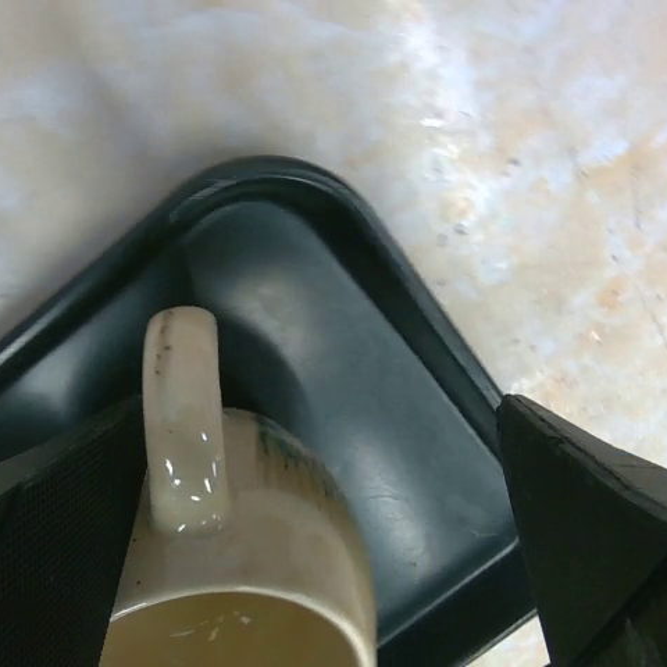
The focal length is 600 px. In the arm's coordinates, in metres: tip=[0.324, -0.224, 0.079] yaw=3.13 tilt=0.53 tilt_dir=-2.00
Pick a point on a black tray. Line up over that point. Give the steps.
Black tray: pixel (263, 246)
Spot straight below the gripper: (282, 324)
Gap right in the picture ≈ -0.006 m
Gap up in the picture ≈ 0.028 m
Picture right, in the arm's axes = (cos(yaw), sin(yaw)) = (cos(3.13), sin(3.13)) = (-1.000, 0.012)
Picture up, in the arm's axes = (-sin(yaw), cos(yaw)) = (-0.012, -1.000)
Move = gap right × picture right + gap up × picture up = -0.006 × (-1.000, 0.012) + 0.028 × (-0.012, -1.000) = (0.006, -0.028) m
Goal = tip + move = (0.324, -0.224) + (0.006, -0.028) = (0.330, -0.252) m
Length of the move = √(0.006² + (-0.028)²) = 0.029 m
Already lined up (within 0.02 m)? 0.029 ≥ 0.02, so no
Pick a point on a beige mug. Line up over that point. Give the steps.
Beige mug: pixel (246, 594)
Spot straight below the gripper: (282, 324)
Gap right in the picture ≈ -0.024 m
Gap up in the picture ≈ -0.026 m
Picture right, in the arm's axes = (cos(yaw), sin(yaw)) = (cos(3.13), sin(3.13)) = (-1.000, 0.012)
Picture up, in the arm's axes = (-sin(yaw), cos(yaw)) = (-0.012, -1.000)
Move = gap right × picture right + gap up × picture up = -0.024 × (-1.000, 0.012) + (-0.026) × (-0.012, -1.000) = (0.024, 0.026) m
Goal = tip + move = (0.324, -0.224) + (0.024, 0.026) = (0.348, -0.198) m
Length of the move = √(0.024² + 0.026²) = 0.035 m
Already lined up (within 0.02 m)? 0.035 ≥ 0.02, so no
